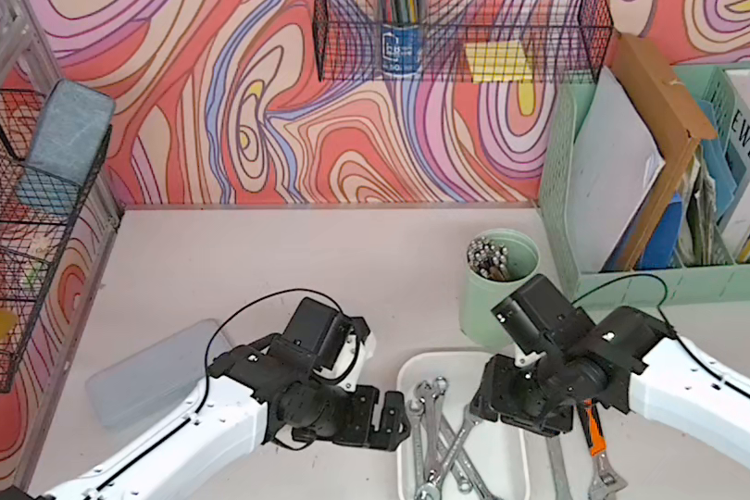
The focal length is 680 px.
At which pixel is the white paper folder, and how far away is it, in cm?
(619, 150), 93.9 cm
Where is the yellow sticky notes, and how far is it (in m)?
(510, 58), 0.929 m
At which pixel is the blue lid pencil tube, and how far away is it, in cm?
(402, 3), 79.3 cm
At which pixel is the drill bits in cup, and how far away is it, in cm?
(489, 259), 93.0 cm
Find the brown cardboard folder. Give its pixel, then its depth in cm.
(673, 117), 86.5 cm
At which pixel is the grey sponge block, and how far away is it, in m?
(71, 142), 0.826 m
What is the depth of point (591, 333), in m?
0.61
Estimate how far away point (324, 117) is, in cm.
112.6
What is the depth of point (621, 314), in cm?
60.3
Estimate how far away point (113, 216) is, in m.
1.24
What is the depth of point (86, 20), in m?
0.98
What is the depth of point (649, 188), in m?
0.92
